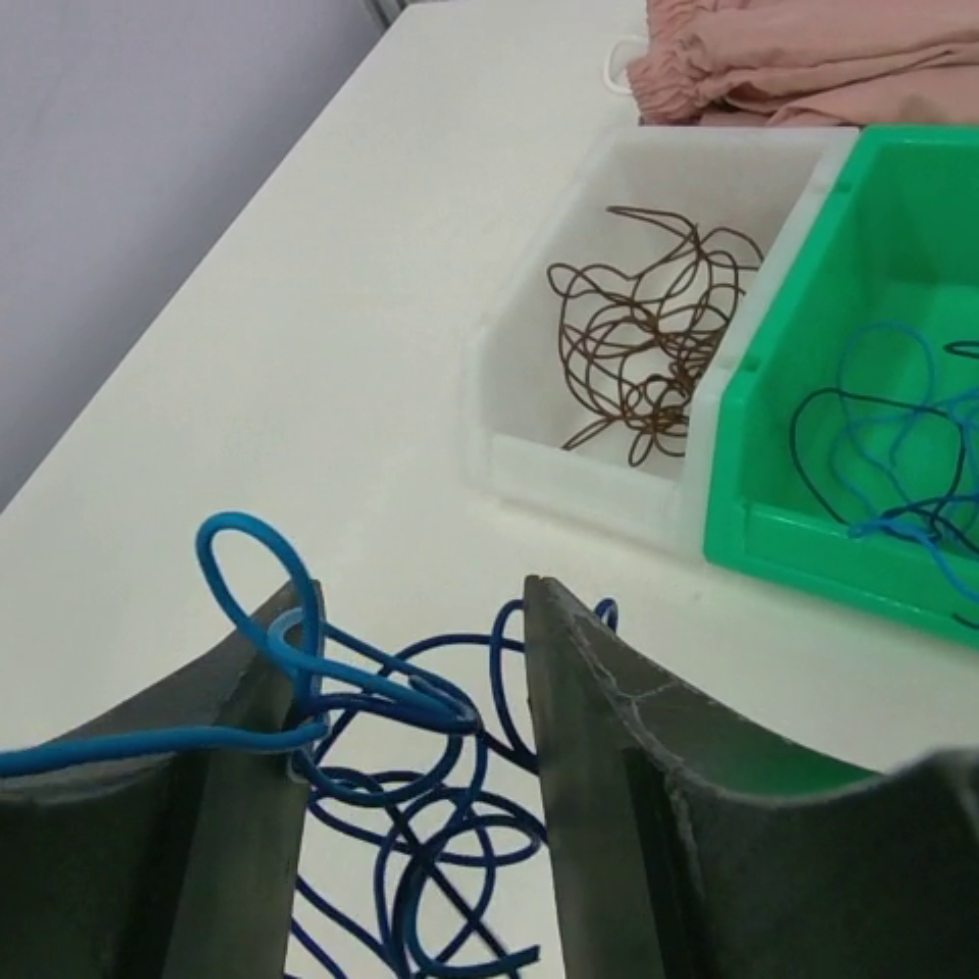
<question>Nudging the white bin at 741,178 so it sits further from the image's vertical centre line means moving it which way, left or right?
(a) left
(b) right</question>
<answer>b</answer>
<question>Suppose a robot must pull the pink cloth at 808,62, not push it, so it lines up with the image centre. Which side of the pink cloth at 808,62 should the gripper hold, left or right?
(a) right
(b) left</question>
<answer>b</answer>
